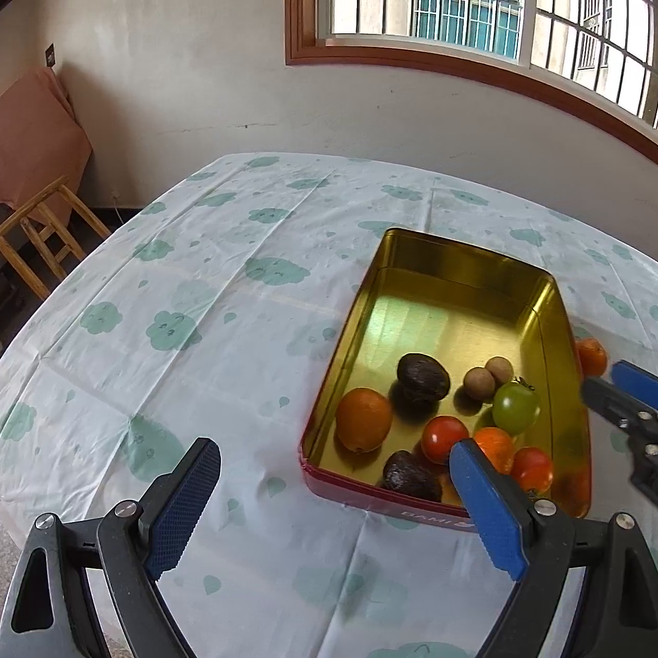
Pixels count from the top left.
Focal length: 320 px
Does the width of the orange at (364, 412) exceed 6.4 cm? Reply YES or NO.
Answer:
NO
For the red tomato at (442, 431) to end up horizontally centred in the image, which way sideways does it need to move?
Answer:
left
